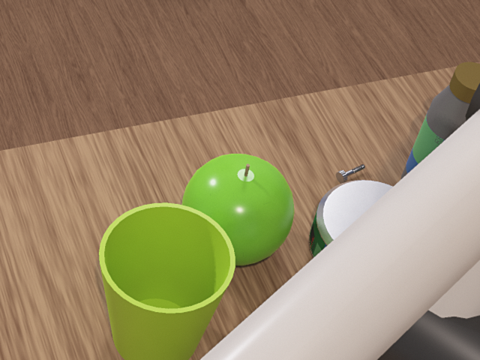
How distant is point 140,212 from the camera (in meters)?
0.60

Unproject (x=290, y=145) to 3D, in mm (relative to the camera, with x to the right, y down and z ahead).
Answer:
(41, -28, 779)

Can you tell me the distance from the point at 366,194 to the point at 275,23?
5.245 ft

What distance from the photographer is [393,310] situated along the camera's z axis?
363 mm

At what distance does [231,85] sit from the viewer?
209.9cm

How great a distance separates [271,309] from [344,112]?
1.543ft

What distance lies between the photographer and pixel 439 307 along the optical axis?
0.44 m

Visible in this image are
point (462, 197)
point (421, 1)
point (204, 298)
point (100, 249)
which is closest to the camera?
point (462, 197)

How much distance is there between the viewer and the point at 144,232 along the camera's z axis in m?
0.61

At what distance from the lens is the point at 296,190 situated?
0.75 meters

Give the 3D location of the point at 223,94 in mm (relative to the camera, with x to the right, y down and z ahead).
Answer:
(-36, -185, 2079)

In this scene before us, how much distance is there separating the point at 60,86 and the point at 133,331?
4.915ft

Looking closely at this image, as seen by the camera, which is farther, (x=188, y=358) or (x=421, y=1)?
(x=421, y=1)

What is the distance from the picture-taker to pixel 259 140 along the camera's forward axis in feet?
2.55

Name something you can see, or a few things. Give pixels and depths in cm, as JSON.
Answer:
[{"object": "cup", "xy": [163, 275], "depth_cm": 64.4}]

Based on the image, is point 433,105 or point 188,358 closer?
point 188,358

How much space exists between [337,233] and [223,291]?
0.458ft

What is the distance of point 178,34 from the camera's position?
2185 millimetres
